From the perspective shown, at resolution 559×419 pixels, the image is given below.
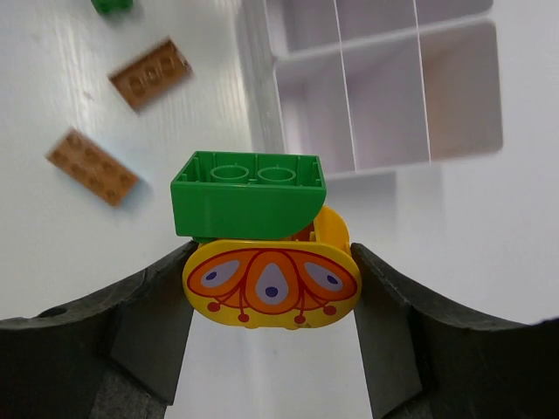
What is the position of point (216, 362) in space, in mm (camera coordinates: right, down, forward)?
(-69, 153, 336)

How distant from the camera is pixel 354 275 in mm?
117

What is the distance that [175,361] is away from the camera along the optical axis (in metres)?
0.12

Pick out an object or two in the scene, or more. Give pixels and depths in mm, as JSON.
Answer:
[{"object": "green brick", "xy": [249, 196], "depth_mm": 105}]

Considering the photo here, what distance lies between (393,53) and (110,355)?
277 mm

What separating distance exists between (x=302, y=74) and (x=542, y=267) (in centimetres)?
39.5

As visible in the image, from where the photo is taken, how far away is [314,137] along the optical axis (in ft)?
1.13

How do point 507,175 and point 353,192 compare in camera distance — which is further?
point 507,175

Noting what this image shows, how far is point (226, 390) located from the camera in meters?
0.34

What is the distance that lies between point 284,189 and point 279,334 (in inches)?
11.10

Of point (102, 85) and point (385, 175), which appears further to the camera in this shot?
point (385, 175)

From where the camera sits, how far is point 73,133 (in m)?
0.27

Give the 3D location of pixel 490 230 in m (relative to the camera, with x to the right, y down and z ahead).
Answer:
(0.247, 0.027, 0.411)

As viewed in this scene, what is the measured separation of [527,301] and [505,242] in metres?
0.09

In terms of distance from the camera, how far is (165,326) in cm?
10.5

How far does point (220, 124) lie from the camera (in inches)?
12.73

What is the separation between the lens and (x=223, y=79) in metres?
0.32

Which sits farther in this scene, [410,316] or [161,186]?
[161,186]
